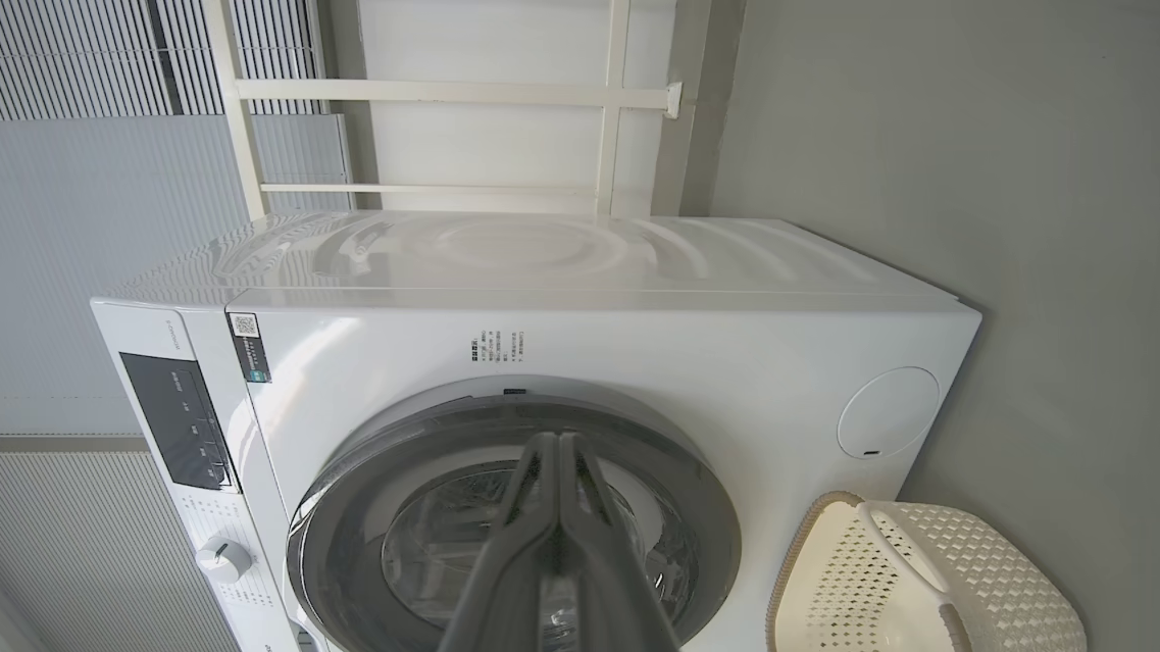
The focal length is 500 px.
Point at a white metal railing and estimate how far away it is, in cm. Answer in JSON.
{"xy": [483, 93], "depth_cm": 92.4}
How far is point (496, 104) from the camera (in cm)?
98.3
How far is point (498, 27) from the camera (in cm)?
94.2
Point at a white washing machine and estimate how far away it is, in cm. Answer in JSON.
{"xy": [351, 353], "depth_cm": 42.2}
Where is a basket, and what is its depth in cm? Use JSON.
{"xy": [922, 625], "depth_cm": 53.8}
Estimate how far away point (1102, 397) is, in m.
0.340
